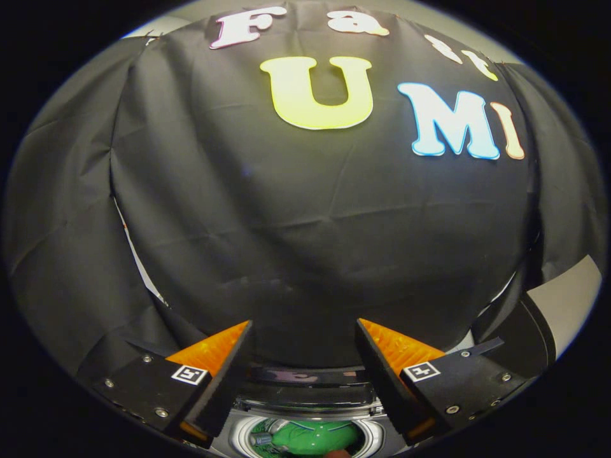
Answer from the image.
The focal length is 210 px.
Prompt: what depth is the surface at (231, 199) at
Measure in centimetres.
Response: 51

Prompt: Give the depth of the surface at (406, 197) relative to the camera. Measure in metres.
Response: 0.56

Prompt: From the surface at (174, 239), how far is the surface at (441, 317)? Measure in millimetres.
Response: 1070

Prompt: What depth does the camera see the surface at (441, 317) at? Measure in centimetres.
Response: 70

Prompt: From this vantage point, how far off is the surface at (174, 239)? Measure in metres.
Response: 0.49

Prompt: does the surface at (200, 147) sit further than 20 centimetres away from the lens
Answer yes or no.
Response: yes

